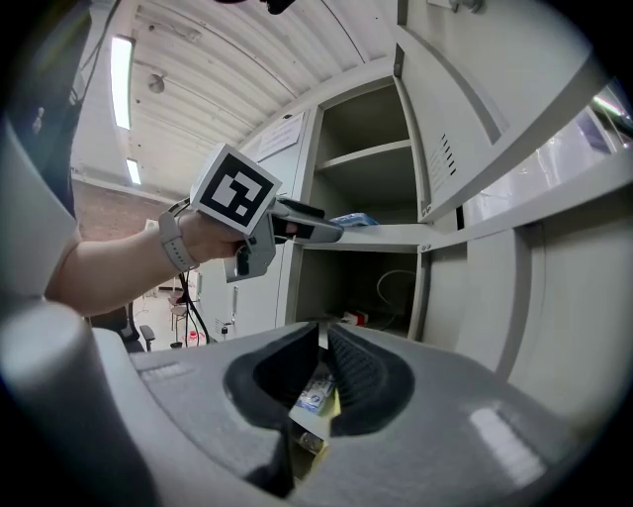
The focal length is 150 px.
<question>Between the packet at (355, 218) and the point at (333, 142), which is at greater depth?</question>
<answer>The point at (333, 142) lies farther out.</answer>
<question>Between the point at (274, 135) and the point at (216, 154), which is at greater depth?</question>
<answer>The point at (274, 135) lies farther out.</answer>
<question>Between the point at (316, 164) and the point at (268, 193), which is at greater depth?</question>
<answer>The point at (316, 164) lies farther out.</answer>
